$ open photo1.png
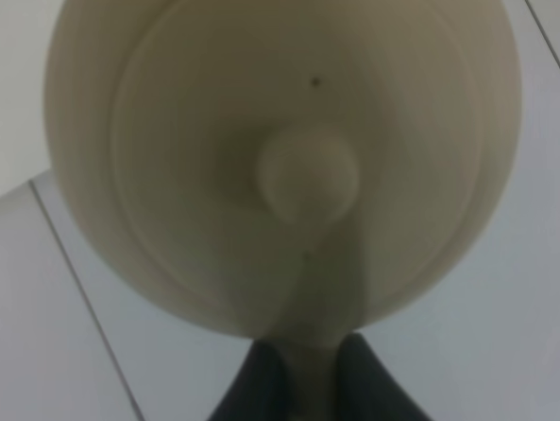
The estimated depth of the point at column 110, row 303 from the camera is 44.7 cm.
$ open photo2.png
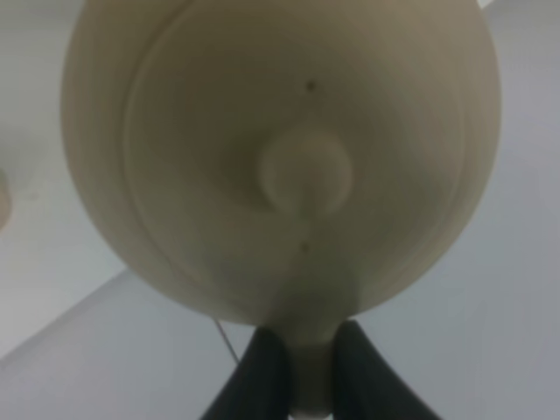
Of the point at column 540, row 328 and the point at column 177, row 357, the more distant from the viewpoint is the point at column 177, row 357.
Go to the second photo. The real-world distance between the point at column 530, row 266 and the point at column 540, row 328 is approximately 4.6 cm.
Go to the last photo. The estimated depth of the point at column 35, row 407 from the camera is 48.7 cm.
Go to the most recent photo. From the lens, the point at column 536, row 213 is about 41.2 cm away.
